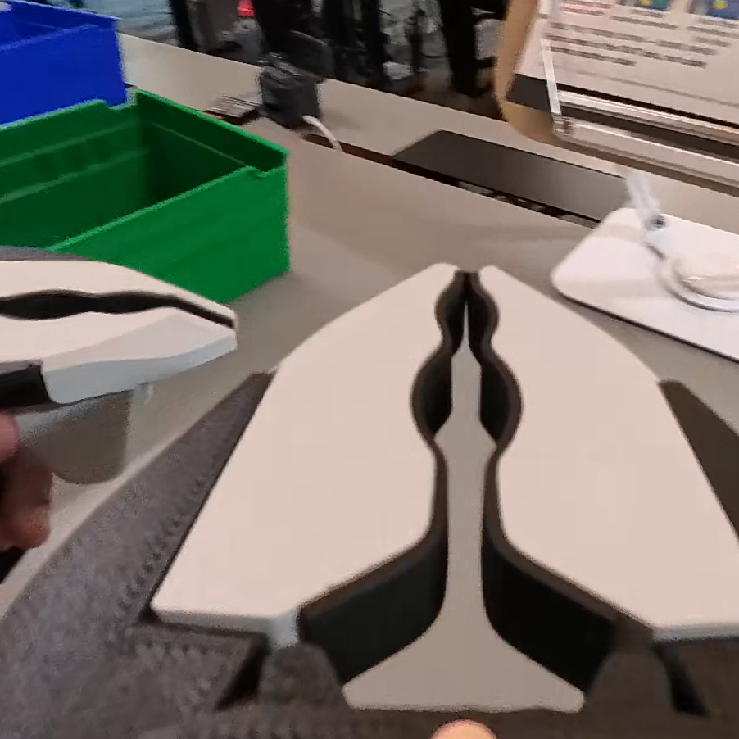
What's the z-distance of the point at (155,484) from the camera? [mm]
Around 85 millimetres.
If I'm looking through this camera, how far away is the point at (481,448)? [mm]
Its depth is about 393 millimetres.
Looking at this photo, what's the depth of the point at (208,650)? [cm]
I'd estimate 6.8 centimetres.
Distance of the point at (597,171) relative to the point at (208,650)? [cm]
Somewhere around 67.6 centimetres.
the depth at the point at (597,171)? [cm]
The depth is 64.9 centimetres.
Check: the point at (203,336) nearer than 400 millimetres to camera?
Yes
